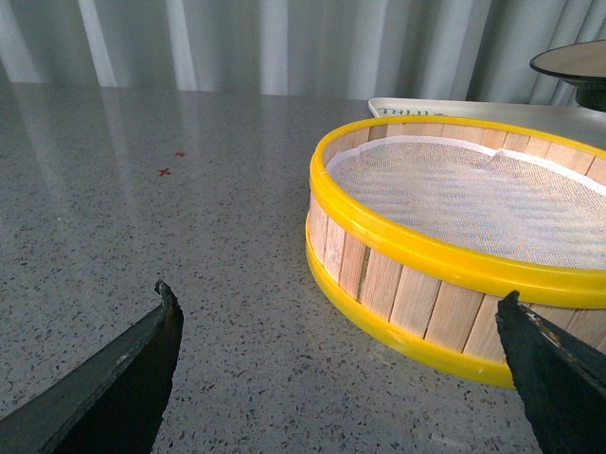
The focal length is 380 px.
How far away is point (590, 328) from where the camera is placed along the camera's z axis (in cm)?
15.8

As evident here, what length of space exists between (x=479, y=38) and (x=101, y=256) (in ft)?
2.180

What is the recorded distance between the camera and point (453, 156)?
33.5 centimetres

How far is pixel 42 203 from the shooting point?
0.311 meters

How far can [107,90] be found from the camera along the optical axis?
66.9 centimetres

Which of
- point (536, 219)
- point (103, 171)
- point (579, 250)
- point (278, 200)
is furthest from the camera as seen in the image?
point (103, 171)

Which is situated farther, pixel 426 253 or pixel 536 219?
pixel 536 219

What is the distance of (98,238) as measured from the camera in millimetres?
270

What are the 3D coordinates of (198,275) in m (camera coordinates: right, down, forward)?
(-0.066, 0.027, 0.239)

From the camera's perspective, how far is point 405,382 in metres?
0.179

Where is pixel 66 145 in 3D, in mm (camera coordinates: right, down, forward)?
(-269, -100, 427)

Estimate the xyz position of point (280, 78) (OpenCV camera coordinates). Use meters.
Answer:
(-0.038, -0.267, 0.649)

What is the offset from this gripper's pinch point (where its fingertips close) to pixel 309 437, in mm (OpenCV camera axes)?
(-6, 63, 52)

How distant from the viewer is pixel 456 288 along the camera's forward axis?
0.160 m

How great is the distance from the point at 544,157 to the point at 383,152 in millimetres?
130

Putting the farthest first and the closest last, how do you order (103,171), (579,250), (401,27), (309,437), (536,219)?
(401,27) → (103,171) → (536,219) → (579,250) → (309,437)

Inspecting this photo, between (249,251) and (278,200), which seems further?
(278,200)

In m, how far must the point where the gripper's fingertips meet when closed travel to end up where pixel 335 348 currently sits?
0.100

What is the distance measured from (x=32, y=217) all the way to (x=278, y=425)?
26.0cm

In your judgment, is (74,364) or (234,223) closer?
(74,364)

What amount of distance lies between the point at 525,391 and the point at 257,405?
0.368 ft

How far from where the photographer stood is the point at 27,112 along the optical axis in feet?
1.768

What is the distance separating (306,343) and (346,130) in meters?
0.168

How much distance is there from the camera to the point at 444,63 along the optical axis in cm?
64.0

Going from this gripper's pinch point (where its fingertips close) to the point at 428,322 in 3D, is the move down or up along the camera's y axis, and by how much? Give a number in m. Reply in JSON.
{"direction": "down", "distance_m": 0.020}

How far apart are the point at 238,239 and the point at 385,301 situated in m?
0.129

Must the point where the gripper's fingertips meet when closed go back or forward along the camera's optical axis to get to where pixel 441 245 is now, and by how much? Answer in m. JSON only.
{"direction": "forward", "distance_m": 0.058}
